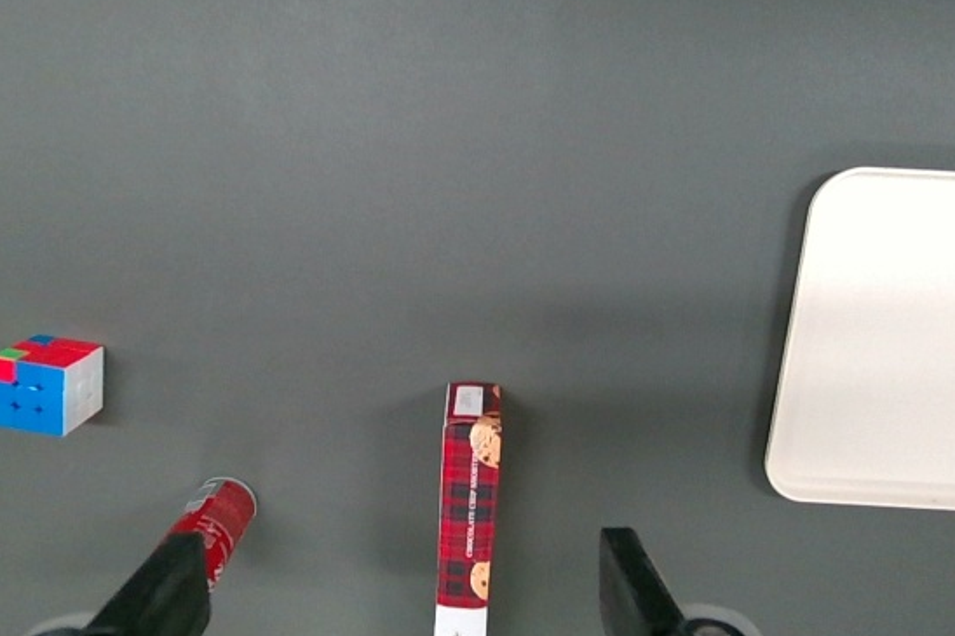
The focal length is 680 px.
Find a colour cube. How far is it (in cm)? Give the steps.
Position in the image: (47, 384)
Edges: (46, 337), (46, 434)
Apparent span = 434 - 337 = 97 px
Actual span ≈ 7.7 cm
Distance = focal length · actual span / apparent span = 680 · 7.7 / 97 = 54.0 cm
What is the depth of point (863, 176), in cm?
48.9
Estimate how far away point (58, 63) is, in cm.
49.0
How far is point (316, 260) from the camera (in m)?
0.52
